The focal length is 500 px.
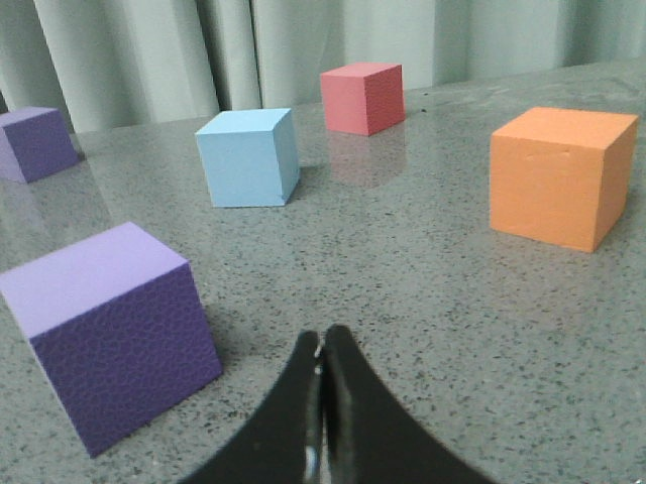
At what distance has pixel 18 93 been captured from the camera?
0.659m

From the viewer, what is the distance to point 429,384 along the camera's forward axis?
0.207 m

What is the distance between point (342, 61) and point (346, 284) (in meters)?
0.492

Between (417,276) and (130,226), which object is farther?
(417,276)

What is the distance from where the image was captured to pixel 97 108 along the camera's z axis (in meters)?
0.667

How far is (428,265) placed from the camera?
0.285 m

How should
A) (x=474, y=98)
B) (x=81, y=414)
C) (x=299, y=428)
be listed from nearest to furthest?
(x=299, y=428), (x=81, y=414), (x=474, y=98)

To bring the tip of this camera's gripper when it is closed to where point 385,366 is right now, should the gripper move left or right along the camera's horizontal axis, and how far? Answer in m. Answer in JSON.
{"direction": "right", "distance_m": 0.026}

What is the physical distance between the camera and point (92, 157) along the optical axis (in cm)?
55.7

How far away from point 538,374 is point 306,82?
55.1 cm

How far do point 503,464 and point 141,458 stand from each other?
0.133m

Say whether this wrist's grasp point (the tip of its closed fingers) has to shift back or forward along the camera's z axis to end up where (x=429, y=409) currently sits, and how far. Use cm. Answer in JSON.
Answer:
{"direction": "forward", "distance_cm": 7.9}

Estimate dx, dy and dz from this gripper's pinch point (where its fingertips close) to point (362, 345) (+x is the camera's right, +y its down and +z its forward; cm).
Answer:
(1.7, 2.2, 11.7)

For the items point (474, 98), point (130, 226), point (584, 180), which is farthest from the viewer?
point (474, 98)

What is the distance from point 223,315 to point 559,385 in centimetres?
16.3

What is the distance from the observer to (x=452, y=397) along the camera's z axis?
200 millimetres

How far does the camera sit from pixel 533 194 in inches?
11.13

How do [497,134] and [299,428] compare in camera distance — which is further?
[497,134]

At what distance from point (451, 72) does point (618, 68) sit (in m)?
0.202

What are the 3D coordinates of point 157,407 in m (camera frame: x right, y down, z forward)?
(-0.067, 0.074, 0.208)

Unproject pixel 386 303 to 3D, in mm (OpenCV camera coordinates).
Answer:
(34, 38, 259)

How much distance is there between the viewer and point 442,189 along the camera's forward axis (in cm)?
37.4

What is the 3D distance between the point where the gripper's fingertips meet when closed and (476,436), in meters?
0.096

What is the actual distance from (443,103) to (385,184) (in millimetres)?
233

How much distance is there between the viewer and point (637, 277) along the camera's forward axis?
252 mm

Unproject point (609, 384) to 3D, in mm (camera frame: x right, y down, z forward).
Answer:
(113, 60, 196)

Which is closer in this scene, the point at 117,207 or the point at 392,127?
the point at 117,207
